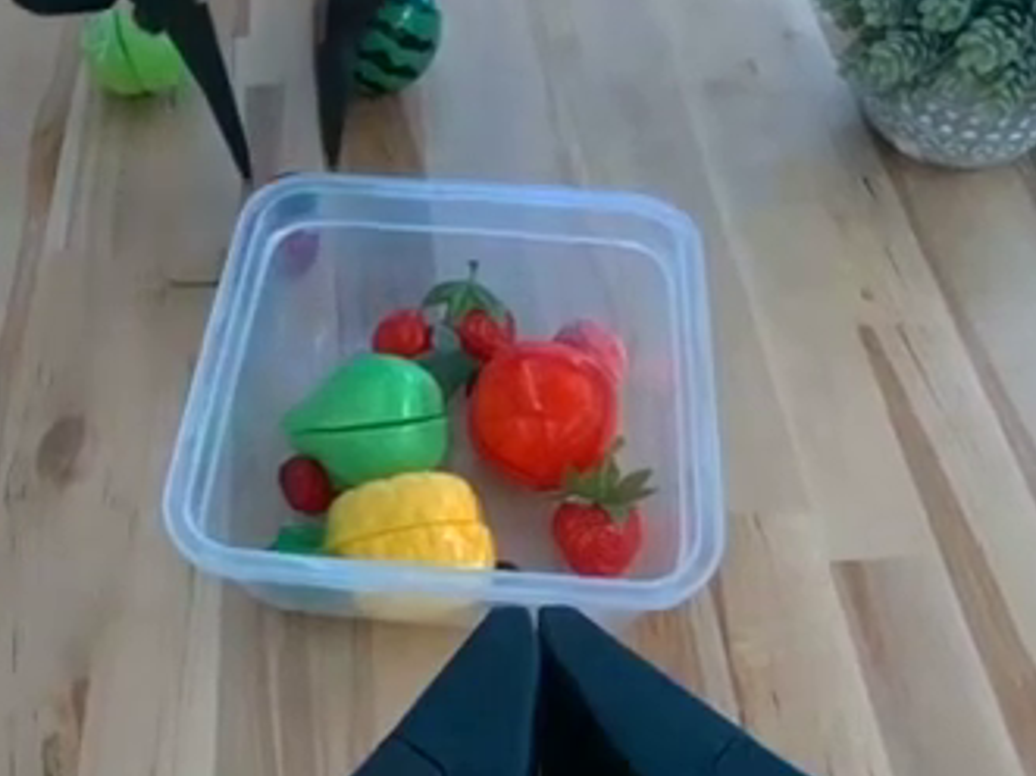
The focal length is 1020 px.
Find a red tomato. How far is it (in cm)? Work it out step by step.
Pixel: (543, 395)
Edge pixels: (543, 342), (543, 489)
Size in the image = 489 - 342 = 147 px
True size ≈ 5.3 cm
Depth = focal length × true size / size in the image = 1020 × 5.3 / 147 = 36.8 cm
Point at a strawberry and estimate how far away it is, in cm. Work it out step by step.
Pixel: (599, 524)
Edge pixels: (565, 494), (641, 525)
Size in the image = √((641 - 565)² + (525 - 494)²) = 82 px
True size ≈ 2.9 cm
Depth = focal length × true size / size in the image = 1020 × 2.9 / 82 = 36.1 cm
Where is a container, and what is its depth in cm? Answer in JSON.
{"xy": [348, 239], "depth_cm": 39.7}
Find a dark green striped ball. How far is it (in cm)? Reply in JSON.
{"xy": [405, 35], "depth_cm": 48.2}
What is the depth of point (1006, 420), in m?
0.408
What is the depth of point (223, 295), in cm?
36.0
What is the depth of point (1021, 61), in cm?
41.1
